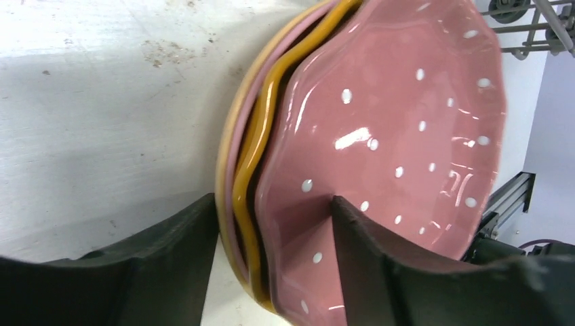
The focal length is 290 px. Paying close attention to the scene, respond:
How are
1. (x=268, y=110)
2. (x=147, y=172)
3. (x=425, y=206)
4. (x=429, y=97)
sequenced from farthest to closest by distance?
(x=425, y=206) → (x=429, y=97) → (x=147, y=172) → (x=268, y=110)

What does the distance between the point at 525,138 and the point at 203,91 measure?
0.610 meters

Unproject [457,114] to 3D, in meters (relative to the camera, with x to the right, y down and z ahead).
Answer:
(0.114, -0.035, 0.194)

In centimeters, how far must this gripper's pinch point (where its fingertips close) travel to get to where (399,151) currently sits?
7.9

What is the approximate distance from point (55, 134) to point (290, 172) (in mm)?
91

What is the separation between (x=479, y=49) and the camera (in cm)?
16.8

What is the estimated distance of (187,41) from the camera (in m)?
0.130

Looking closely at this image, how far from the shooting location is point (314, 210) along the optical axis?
0.143m

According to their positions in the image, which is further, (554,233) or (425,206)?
(554,233)

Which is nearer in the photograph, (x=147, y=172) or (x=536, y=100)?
(x=147, y=172)

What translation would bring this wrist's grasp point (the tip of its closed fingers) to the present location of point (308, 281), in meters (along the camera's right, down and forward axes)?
(0.017, 0.044, 0.006)

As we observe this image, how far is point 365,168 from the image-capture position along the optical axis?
157 millimetres

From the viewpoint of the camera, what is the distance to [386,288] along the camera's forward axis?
0.214 feet

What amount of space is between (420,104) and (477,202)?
9.8cm

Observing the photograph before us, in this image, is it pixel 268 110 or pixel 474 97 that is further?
pixel 474 97

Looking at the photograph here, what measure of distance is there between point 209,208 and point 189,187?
0.028 meters

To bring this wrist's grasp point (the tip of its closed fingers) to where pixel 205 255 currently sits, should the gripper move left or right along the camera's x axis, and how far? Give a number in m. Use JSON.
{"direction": "left", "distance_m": 0.028}

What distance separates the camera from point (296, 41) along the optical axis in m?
0.120

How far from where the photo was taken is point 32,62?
0.100 m

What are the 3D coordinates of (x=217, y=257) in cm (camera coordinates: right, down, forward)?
(-3.9, 5.1, 16.6)

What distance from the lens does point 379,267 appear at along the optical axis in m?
0.071

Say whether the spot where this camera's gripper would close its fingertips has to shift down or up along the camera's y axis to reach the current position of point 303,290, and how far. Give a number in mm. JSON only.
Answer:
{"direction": "down", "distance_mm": 47}

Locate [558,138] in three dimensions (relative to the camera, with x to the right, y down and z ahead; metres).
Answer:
(0.539, -0.055, 0.573)

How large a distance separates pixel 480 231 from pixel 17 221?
0.550 metres

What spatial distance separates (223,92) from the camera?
0.146 metres

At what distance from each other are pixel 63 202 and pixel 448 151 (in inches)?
8.63

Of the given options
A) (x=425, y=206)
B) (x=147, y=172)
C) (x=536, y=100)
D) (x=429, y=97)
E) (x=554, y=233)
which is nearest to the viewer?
(x=147, y=172)
